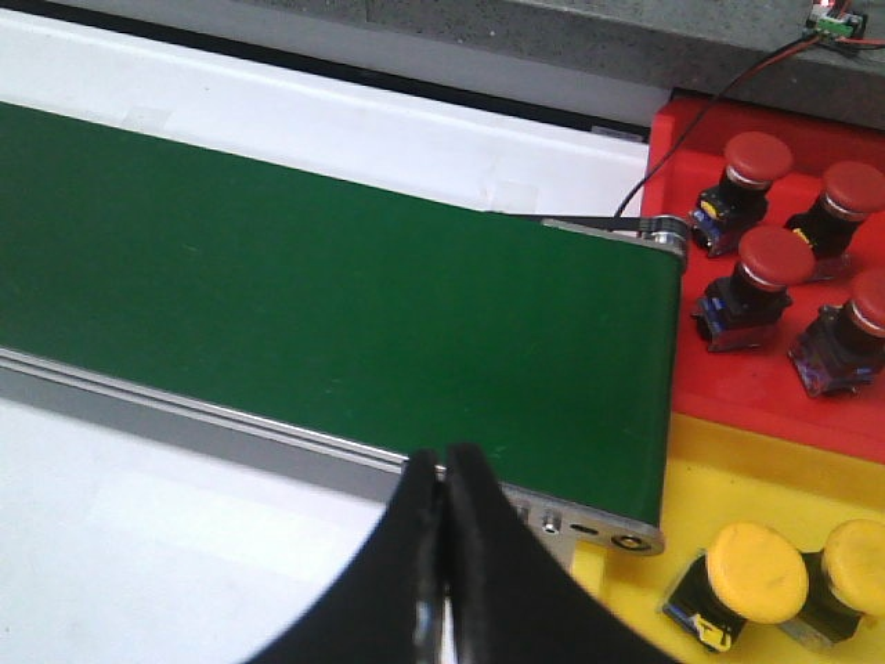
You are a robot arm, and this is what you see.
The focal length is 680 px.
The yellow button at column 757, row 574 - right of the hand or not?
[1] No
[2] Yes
2
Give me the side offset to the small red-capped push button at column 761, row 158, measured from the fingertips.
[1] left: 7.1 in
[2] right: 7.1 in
2
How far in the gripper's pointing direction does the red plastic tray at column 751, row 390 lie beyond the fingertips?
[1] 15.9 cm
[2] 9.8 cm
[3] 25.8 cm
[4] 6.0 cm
3
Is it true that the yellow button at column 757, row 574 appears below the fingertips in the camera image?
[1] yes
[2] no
1
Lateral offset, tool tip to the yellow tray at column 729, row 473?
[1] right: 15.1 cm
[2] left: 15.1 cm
1
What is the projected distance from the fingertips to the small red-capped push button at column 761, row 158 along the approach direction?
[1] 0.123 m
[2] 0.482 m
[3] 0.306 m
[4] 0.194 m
3
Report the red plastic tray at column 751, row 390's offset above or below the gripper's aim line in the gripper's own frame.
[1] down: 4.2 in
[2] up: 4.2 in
1
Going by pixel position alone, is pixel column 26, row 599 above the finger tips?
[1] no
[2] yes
1
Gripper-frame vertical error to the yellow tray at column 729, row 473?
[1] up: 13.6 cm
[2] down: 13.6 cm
2
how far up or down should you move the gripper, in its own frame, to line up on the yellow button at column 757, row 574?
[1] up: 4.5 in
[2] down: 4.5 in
2
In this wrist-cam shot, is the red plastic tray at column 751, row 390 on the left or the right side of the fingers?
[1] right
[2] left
1
